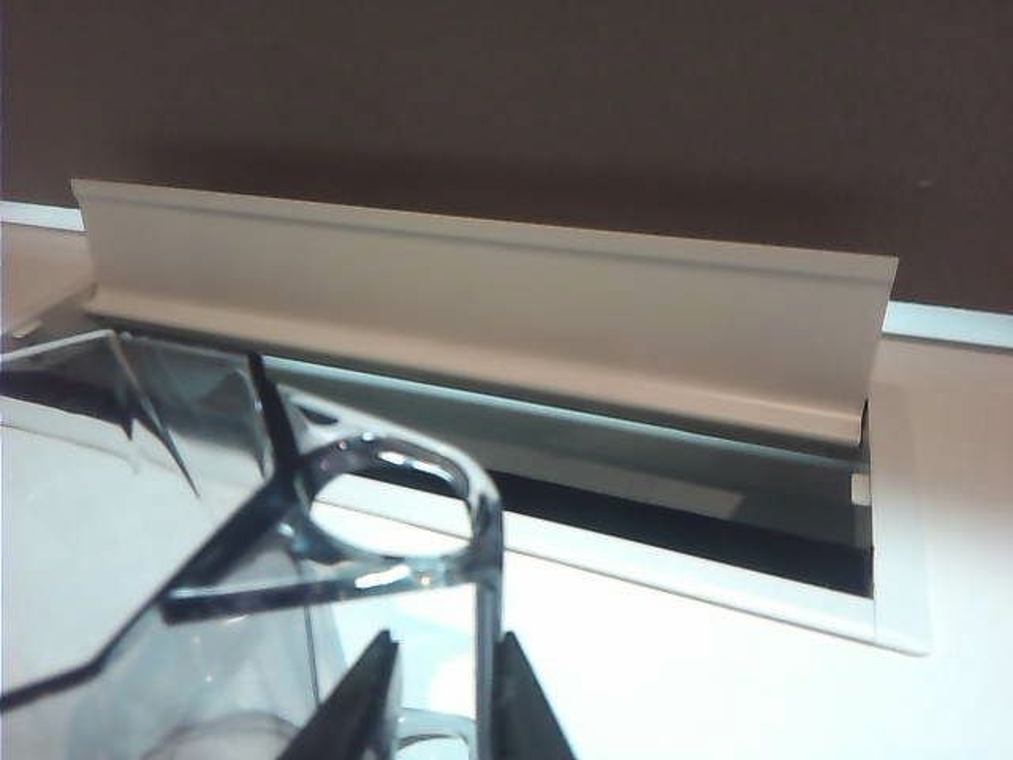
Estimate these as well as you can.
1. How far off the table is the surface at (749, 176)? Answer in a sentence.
It's 70 millimeters up.
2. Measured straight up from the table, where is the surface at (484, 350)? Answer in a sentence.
It's 0 millimeters up.
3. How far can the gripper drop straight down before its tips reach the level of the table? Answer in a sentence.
The tips are 77 millimeters up.
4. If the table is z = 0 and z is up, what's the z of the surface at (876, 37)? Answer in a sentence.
Its height is 117 millimeters.
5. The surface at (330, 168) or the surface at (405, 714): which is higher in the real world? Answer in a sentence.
It's the surface at (330, 168).
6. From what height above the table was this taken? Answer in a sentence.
It's 161 millimeters up.
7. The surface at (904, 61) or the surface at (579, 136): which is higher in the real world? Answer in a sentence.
The surface at (904, 61) is higher.
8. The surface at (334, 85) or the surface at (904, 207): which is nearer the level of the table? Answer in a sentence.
The surface at (904, 207) is lower.
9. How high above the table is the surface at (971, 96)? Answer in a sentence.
Its height is 100 millimeters.
